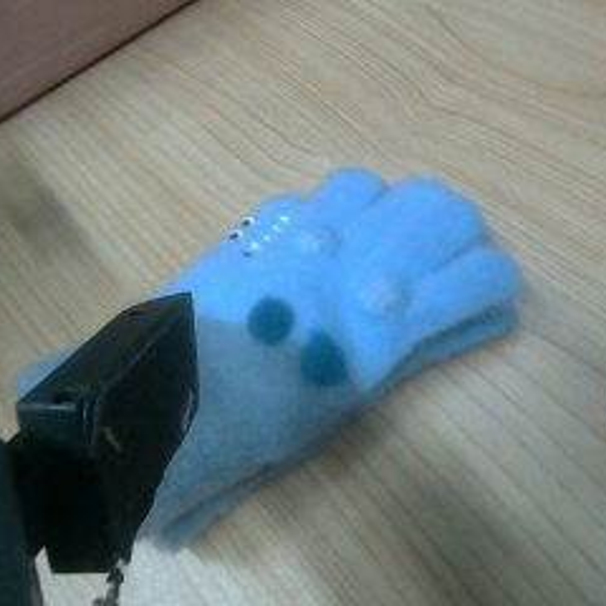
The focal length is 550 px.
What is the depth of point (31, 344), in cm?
18.8
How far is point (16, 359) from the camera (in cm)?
18.6
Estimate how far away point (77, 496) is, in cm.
6.4
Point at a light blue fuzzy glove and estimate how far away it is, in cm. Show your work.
Pixel: (357, 284)
Edges: (223, 241), (344, 422)
Apparent size = √((344 - 223)² + (422 - 241)²) = 218 px
Physical size ≈ 6.7 cm
Distance = focal length × physical size / apparent size = 550 × 6.7 / 218 = 16.9 cm
